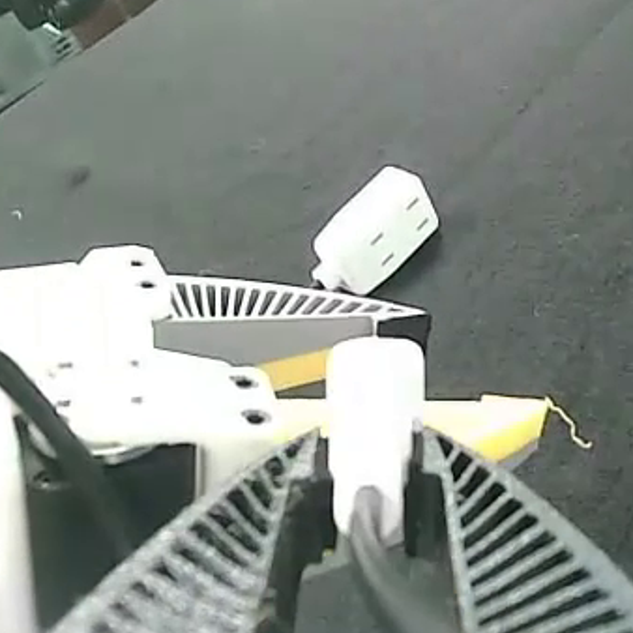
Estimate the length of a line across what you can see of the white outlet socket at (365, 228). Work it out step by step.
Actual size ≈ 3.3 cm
Opposite edges: (342, 206), (402, 265)
Size in the image = √((402 − 342)² + (265 − 206)²) = 84 px
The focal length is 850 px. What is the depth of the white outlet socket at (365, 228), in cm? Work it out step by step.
Distance from the camera = focal length × actual size / size in the image = 850 × 3.3 / 84 = 33.4 cm
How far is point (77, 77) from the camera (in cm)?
57.5
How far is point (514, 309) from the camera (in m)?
0.301
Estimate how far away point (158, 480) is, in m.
0.127
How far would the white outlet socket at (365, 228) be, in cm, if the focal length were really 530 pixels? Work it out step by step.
Distance from the camera = focal length × actual size / size in the image = 530 × 3.3 / 84 = 20.8 cm
